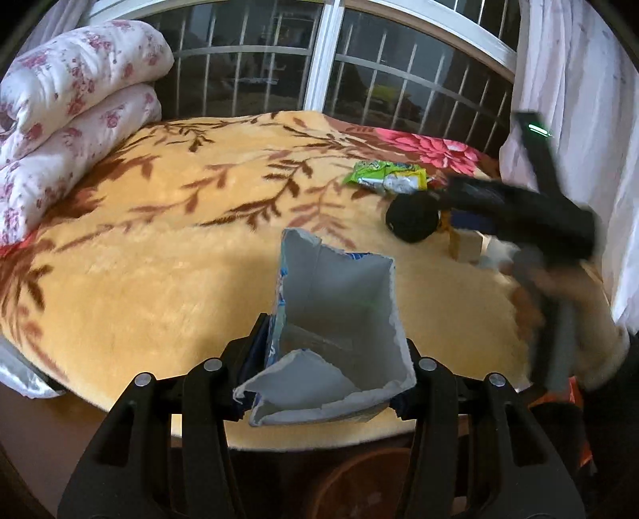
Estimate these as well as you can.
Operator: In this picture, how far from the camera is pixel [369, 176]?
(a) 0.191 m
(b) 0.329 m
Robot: b
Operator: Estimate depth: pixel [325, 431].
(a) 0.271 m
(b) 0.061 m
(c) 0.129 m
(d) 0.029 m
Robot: c
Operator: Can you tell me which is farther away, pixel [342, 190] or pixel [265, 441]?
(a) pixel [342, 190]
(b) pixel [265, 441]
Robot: a
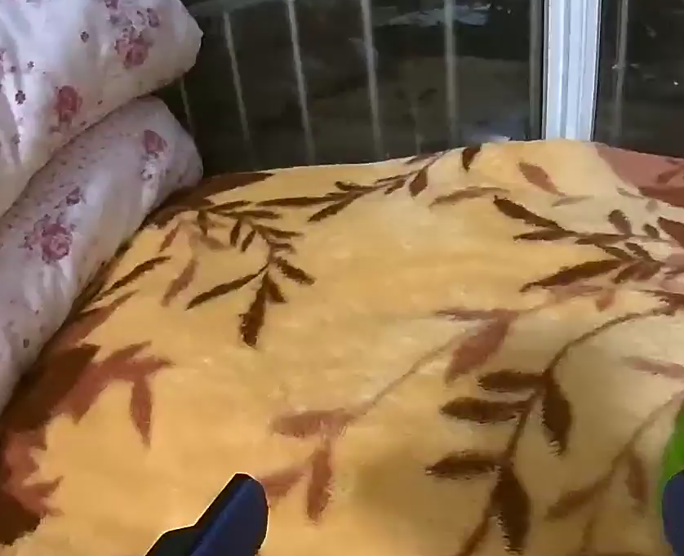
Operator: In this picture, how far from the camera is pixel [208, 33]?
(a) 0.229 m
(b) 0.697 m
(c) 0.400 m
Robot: b
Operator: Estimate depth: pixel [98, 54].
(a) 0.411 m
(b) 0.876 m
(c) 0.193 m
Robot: a
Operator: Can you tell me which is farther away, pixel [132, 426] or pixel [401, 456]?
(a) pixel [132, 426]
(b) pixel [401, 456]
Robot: a
